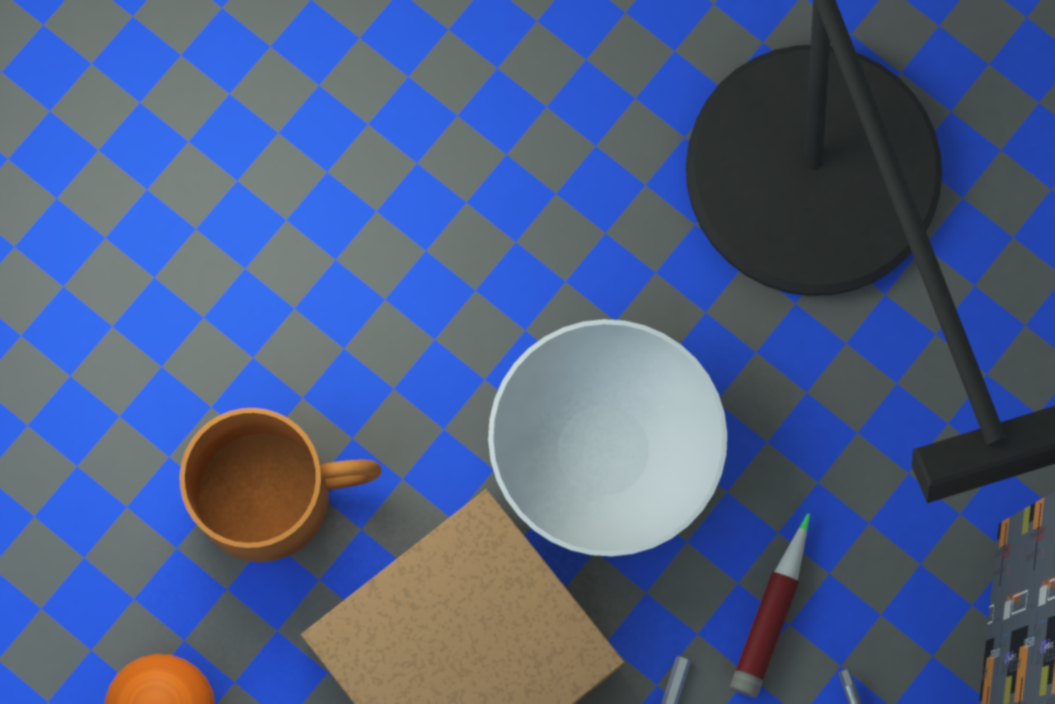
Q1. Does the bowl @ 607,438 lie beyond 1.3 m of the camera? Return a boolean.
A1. true

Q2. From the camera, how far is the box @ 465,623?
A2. about 1.65 m

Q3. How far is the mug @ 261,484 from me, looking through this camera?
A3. about 1.73 m

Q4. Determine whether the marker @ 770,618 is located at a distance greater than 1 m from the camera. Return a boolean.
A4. true

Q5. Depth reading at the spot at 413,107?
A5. about 1.78 m

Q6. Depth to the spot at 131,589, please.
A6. about 1.72 m

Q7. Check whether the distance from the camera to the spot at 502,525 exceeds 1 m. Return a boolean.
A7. true

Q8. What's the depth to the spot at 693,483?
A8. about 1.71 m

